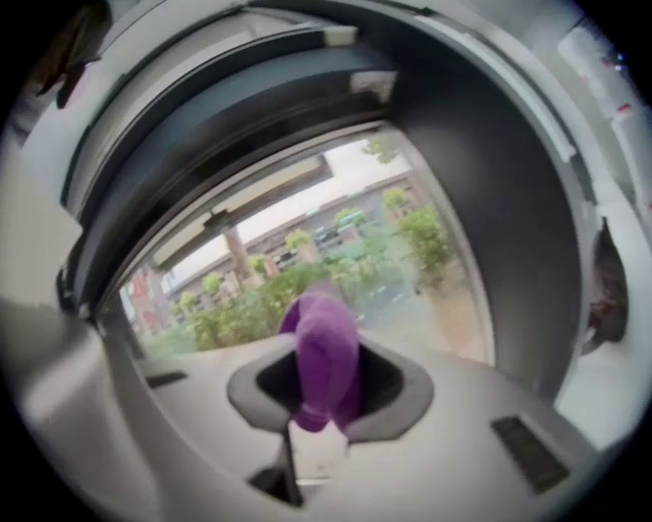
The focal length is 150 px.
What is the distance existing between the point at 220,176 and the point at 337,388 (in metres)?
0.211

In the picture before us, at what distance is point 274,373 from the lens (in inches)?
2.44

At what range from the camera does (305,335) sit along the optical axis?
7.6 centimetres

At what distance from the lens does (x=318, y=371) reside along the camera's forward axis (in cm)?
7.4

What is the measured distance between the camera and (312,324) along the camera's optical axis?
7.8cm

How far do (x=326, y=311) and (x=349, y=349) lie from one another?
0.082 ft

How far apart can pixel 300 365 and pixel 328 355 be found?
0.019m

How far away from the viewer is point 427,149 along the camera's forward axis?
0.404 ft

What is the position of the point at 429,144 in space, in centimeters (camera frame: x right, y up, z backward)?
(10.1, 11.4, -11.7)

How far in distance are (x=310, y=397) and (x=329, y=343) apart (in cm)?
4.2

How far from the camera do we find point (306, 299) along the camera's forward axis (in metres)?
0.104

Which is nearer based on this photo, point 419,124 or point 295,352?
point 295,352

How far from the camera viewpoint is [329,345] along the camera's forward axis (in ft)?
0.240

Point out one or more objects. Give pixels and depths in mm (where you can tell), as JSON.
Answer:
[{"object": "glass", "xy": [398, 255]}, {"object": "cloth", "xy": [327, 351], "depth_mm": 73}]

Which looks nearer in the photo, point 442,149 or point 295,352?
point 295,352

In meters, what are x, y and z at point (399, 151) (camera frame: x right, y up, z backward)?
(0.086, 0.128, -0.154)

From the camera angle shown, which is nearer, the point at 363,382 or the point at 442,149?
the point at 363,382

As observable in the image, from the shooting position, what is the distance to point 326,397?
73 millimetres
